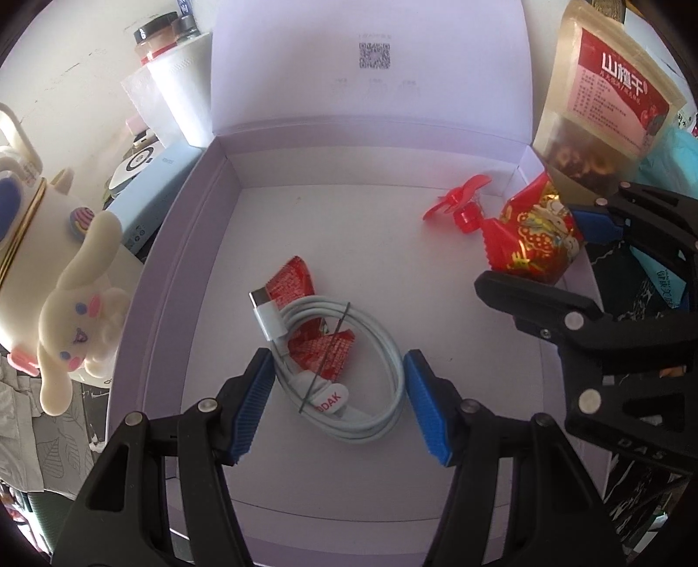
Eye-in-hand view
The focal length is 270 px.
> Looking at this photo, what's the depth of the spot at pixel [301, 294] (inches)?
Somewhere near 5.1 in.
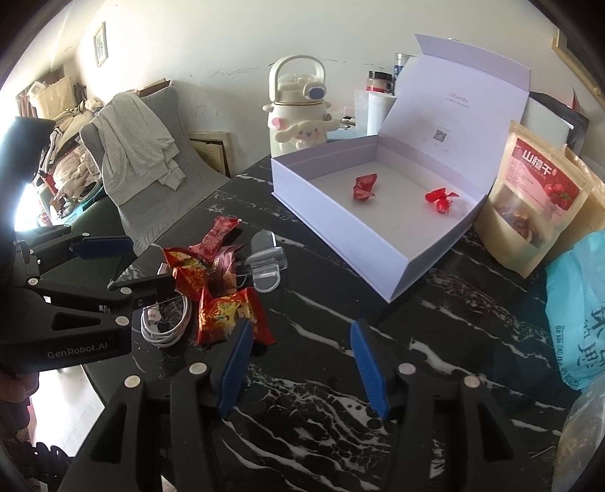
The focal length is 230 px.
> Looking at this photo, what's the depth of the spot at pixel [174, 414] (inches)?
Somewhere near 2.0 in.
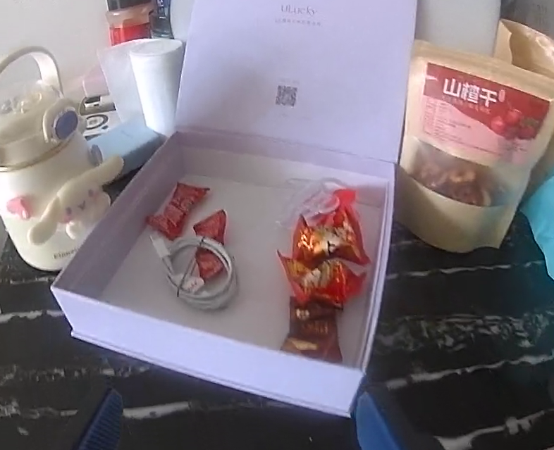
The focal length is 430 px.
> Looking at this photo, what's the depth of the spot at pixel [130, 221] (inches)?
Somewhere near 14.0 in.
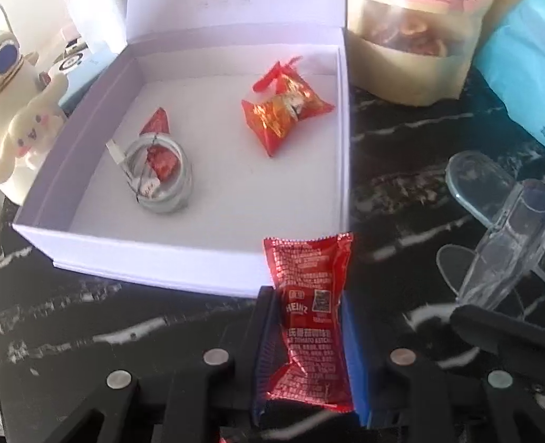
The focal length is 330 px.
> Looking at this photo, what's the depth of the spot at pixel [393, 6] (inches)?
Somewhere near 7.7 in.
